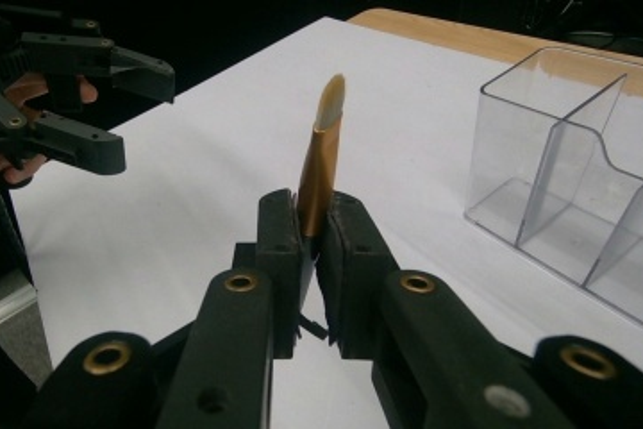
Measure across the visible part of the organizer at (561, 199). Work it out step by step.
Physical size ~ 13.0 cm
Edge pixels: (559, 49), (559, 274)
Size in pixels = 274 - 49 = 225 px
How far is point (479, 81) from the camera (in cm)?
38.9
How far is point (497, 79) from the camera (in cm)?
21.4
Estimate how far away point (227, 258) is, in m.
0.303
